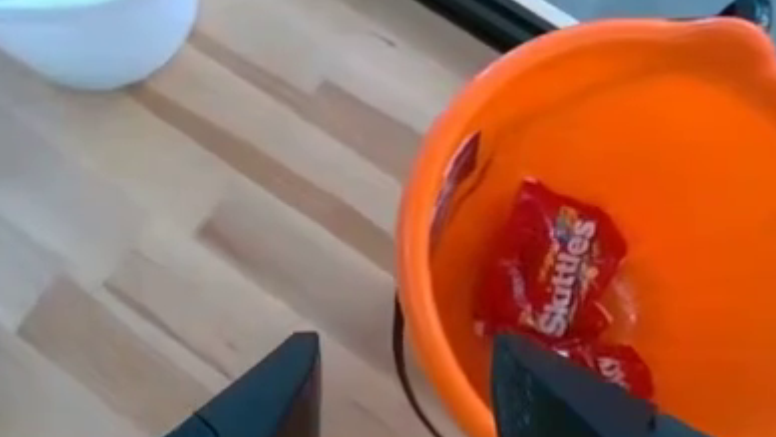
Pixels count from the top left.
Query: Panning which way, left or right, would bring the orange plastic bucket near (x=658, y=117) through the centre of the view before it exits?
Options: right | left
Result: right
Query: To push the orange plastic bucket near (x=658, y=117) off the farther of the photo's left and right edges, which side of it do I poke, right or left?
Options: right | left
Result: right
